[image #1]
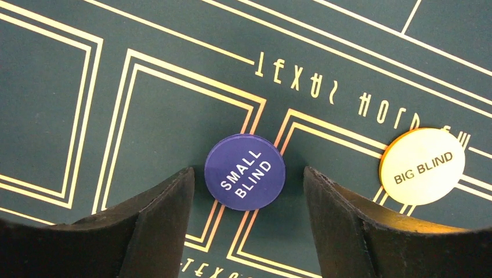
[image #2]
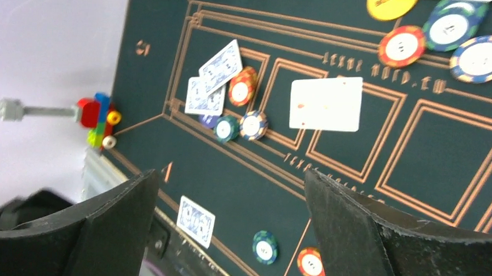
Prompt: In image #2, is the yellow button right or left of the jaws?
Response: Right.

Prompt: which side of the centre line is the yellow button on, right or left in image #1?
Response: Right.

